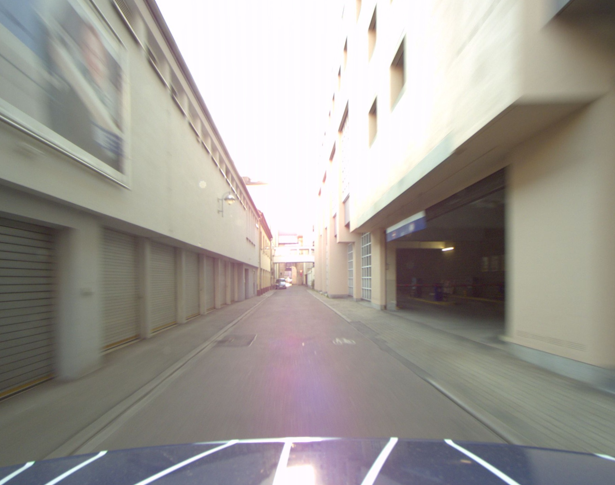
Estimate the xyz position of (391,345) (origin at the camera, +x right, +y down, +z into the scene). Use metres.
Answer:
(1.95, 2.44, 7.18)

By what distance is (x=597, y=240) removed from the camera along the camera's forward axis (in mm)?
4099

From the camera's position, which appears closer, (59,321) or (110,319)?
(59,321)

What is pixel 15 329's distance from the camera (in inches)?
149

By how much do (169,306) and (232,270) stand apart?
10856 mm

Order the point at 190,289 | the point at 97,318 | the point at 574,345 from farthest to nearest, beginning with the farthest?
the point at 190,289, the point at 97,318, the point at 574,345

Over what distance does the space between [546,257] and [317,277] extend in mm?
30803

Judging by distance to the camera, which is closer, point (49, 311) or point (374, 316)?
point (49, 311)

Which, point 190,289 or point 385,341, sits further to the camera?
point 190,289

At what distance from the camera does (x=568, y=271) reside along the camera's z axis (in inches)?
175

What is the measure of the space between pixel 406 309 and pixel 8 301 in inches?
544

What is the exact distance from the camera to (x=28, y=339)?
398 centimetres

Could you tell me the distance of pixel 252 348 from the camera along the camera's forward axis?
730cm

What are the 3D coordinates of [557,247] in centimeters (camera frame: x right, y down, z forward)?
(353, 11, 466)

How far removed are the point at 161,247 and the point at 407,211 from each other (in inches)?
294

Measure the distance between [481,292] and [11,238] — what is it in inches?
844

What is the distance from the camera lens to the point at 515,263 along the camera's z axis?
17.9ft

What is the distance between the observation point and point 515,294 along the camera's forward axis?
5.41m

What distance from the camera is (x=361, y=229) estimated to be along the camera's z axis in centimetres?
1334

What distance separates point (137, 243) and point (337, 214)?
13479 millimetres

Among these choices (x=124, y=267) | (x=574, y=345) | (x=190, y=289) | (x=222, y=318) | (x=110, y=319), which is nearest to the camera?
(x=574, y=345)

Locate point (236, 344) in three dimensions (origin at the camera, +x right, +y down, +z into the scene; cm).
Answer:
(-191, 270, 779)

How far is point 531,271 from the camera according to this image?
5.12 m
